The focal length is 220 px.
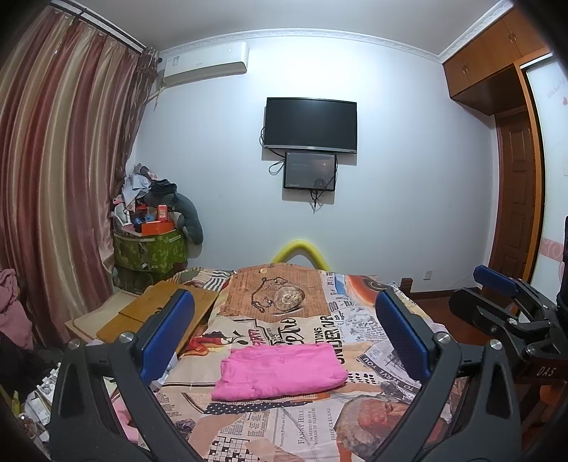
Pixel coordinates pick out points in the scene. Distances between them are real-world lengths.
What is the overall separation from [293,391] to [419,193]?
186.8cm

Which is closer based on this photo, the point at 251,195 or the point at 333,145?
the point at 333,145

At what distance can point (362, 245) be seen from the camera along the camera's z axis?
1769 millimetres

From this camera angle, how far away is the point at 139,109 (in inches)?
61.47

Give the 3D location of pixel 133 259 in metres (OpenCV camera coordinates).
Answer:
(-1.204, 0.234, 1.428)

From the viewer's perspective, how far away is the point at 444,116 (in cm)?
149.5

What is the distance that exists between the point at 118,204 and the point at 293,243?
1.569 meters

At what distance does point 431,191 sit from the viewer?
5.380 feet

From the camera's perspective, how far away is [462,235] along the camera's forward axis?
1.682 m

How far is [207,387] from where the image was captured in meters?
0.364

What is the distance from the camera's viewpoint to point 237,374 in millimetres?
396

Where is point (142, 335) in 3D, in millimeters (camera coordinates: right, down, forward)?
(-60, 44, 70)

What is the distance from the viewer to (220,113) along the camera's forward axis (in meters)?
1.662

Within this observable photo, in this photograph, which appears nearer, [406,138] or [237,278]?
[237,278]

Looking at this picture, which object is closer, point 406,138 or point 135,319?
point 135,319

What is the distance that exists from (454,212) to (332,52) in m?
1.895

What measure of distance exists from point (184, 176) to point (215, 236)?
61.0cm

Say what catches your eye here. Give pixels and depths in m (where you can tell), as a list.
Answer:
- pink garment (280, 371): 0.411 m
- curtain (64, 171)
- printed bedspread (284, 309): 0.818 m
